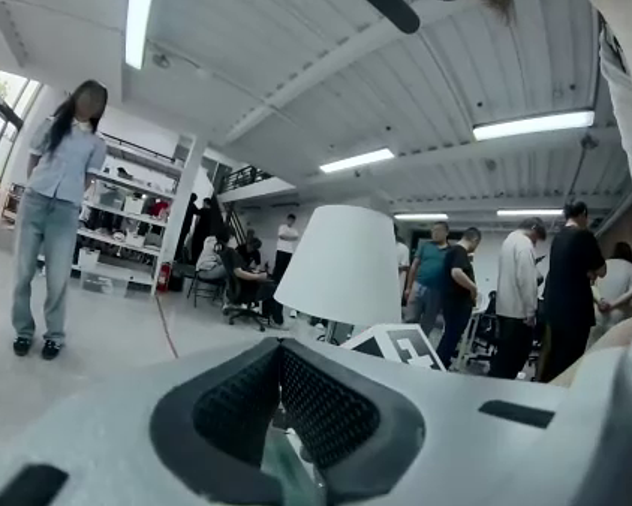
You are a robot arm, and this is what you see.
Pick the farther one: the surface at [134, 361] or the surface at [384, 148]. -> The surface at [384, 148].
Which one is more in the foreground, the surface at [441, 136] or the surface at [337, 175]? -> The surface at [441, 136].
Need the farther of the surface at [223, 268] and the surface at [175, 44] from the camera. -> The surface at [223, 268].
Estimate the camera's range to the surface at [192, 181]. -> 3.40 m.
